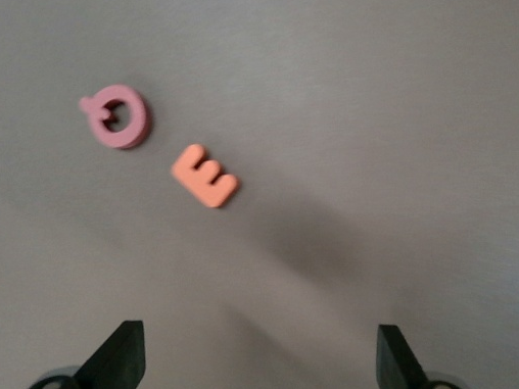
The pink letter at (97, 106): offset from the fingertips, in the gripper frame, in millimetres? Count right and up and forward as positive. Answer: [-92, 104, 59]
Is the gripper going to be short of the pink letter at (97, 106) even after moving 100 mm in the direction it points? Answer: no
